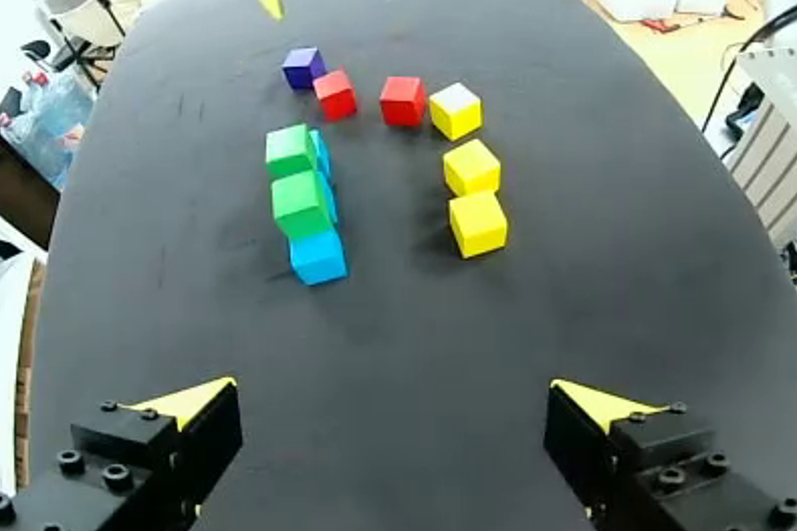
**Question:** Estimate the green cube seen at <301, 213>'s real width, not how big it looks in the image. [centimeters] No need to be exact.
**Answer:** roughly 3 cm

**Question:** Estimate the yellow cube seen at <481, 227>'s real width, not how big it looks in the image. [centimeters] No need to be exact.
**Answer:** roughly 3 cm

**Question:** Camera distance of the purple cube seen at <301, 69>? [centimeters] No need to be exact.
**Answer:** roughly 39 cm

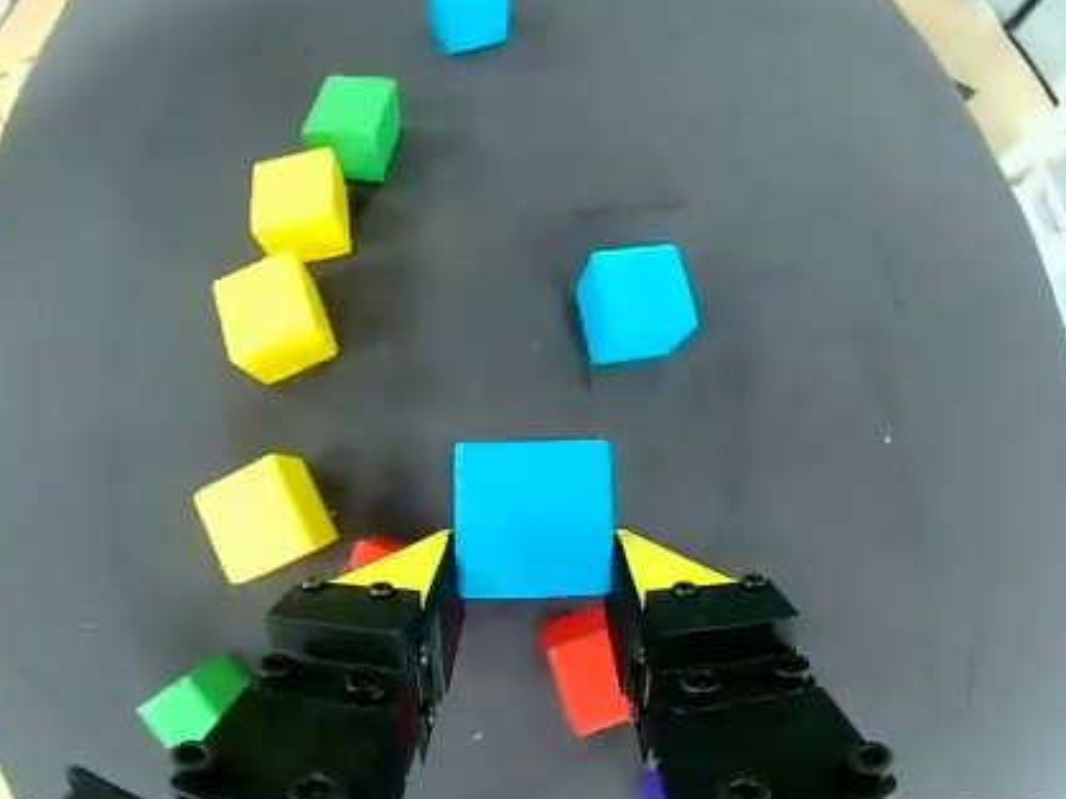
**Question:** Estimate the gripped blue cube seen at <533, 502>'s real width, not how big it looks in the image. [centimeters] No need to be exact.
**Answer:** roughly 3 cm

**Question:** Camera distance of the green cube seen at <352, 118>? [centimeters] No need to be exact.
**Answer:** roughly 17 cm

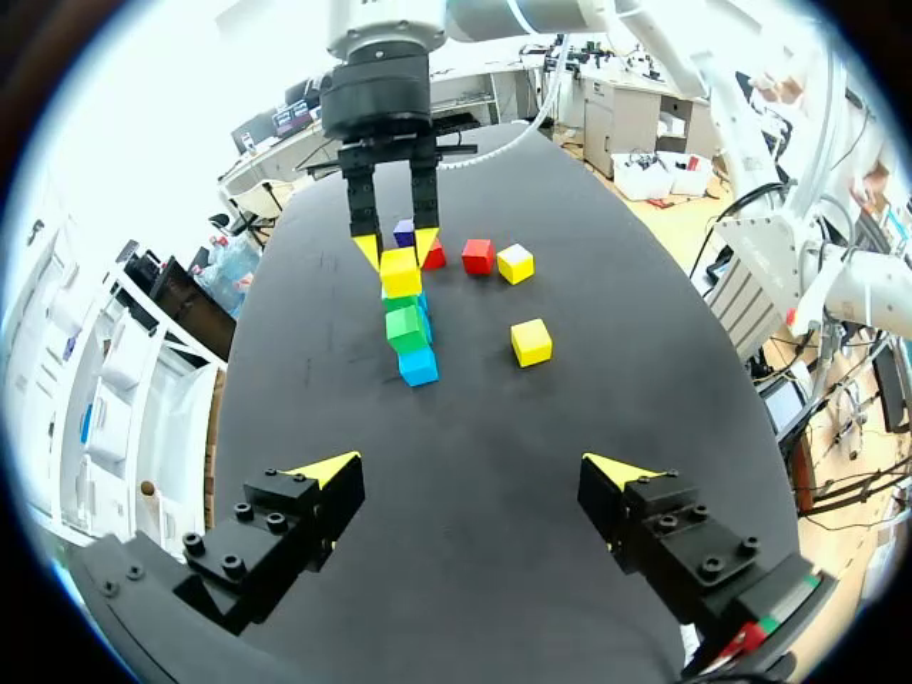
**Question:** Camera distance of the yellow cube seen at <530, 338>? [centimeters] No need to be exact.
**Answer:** roughly 27 cm

